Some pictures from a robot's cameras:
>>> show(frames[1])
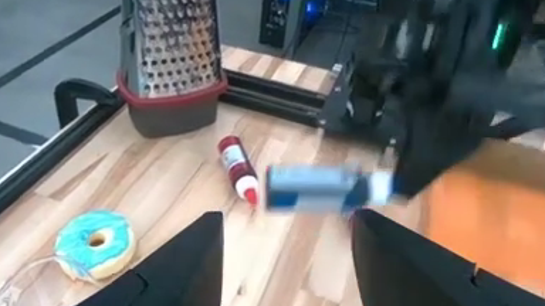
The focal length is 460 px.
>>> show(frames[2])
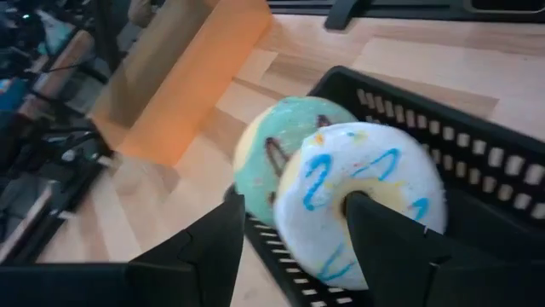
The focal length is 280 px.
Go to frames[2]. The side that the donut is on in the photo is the right.
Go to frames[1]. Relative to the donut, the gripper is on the right.
